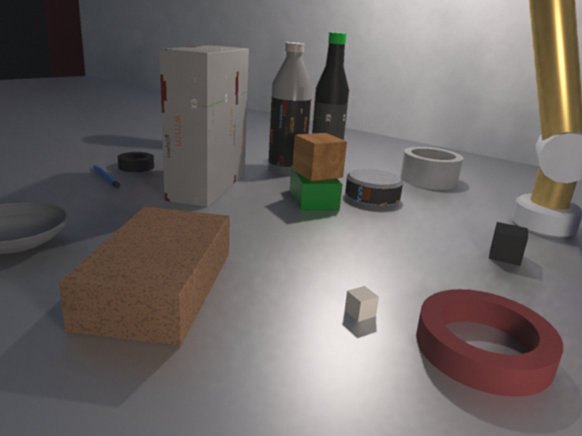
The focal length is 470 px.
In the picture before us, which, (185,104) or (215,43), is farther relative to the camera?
(215,43)

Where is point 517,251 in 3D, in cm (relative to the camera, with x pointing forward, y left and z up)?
(53.6, -25.8, -3.8)

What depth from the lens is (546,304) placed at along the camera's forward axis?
18.30 inches

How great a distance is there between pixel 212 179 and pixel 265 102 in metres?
0.754

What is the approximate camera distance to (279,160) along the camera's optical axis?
79.3 centimetres

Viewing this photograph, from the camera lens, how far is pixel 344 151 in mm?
660

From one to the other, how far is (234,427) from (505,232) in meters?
0.385

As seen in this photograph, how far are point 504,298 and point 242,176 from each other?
18.55 inches

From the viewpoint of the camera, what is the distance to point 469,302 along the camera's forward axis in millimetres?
420

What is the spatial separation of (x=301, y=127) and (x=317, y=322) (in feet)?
1.428

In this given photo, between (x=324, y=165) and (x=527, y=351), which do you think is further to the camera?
(x=324, y=165)

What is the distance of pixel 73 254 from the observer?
1.632 feet

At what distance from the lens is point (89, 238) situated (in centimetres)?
53.4

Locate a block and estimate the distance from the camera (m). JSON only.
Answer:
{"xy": [319, 156], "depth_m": 0.642}

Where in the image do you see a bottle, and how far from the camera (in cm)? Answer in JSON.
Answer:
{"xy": [288, 109], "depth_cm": 75.7}

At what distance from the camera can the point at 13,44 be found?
95.16 inches

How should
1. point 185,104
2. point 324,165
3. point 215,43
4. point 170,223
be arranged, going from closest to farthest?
point 170,223, point 185,104, point 324,165, point 215,43

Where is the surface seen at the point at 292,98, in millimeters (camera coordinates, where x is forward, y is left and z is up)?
(751, -2, 191)

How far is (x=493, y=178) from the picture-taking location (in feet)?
2.851
